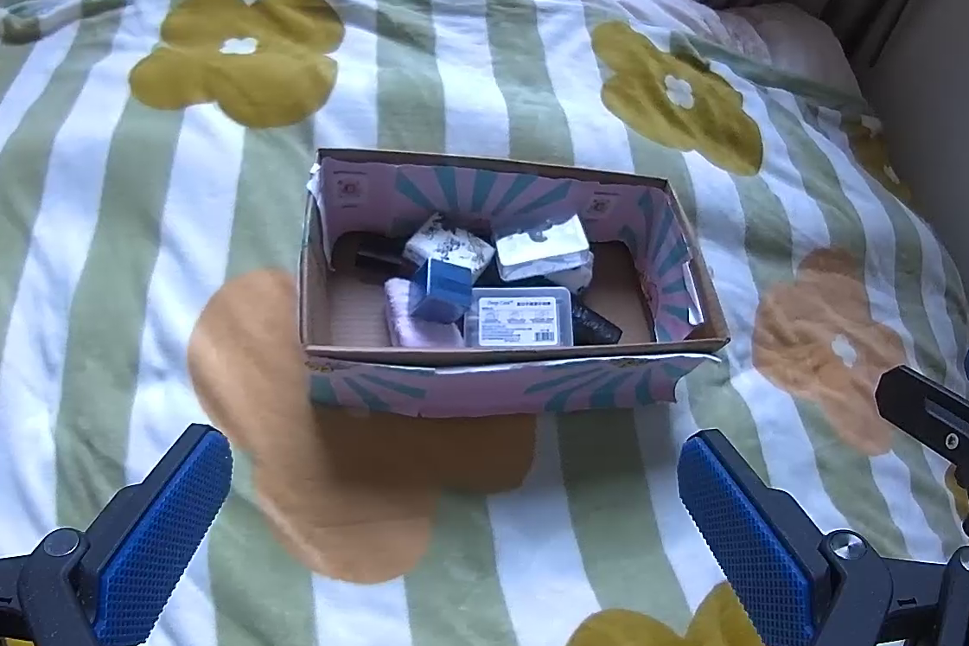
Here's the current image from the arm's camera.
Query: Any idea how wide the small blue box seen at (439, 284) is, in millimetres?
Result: 45
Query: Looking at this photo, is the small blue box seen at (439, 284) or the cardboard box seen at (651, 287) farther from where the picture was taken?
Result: cardboard box
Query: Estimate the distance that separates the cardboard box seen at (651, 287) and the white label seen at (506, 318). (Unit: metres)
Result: 0.160
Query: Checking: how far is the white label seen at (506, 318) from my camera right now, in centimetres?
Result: 42.5
